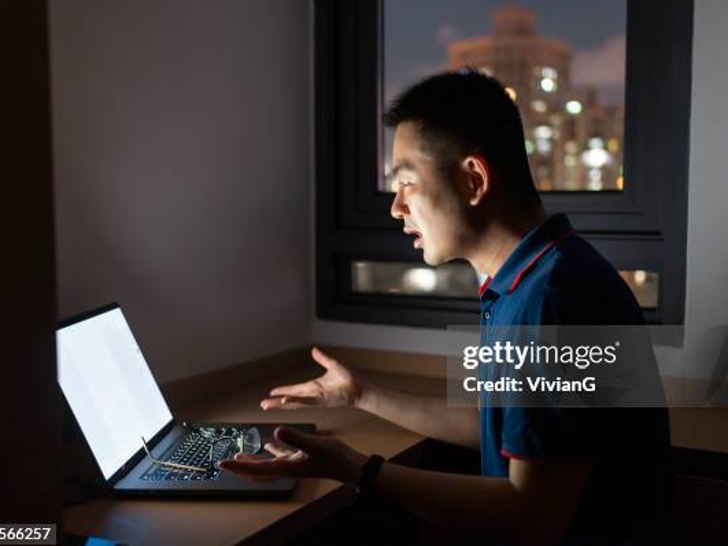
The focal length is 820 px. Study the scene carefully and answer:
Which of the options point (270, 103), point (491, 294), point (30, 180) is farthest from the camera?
point (270, 103)

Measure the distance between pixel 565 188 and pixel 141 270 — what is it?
3.65 feet

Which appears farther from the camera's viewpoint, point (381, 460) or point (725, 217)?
point (725, 217)

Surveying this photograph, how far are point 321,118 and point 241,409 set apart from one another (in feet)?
3.16

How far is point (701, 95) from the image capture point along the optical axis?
197cm

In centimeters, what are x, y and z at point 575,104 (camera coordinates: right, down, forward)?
(62, -49, 241)

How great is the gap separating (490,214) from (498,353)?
26 cm

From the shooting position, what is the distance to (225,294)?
215cm

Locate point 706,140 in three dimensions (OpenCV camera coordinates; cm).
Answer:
(82, -32, 197)

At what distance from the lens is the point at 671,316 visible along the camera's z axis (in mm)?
2034

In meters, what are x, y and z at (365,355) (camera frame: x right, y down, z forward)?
(0.00, 0.24, 2.40)

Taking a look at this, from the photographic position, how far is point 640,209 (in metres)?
2.07

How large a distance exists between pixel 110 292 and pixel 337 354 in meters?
0.85

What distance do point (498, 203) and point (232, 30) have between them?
1.07m

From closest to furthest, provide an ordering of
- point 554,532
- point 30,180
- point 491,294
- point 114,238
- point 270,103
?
point 30,180
point 554,532
point 491,294
point 114,238
point 270,103

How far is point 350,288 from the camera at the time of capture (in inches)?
97.3

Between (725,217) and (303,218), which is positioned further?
(303,218)

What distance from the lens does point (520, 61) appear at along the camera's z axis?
2706mm

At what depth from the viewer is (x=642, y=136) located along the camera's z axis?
2060 millimetres

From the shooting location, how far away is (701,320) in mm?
2002

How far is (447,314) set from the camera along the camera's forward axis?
2.29 meters

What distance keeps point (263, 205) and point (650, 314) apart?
3.49ft

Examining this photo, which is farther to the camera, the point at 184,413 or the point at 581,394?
the point at 184,413
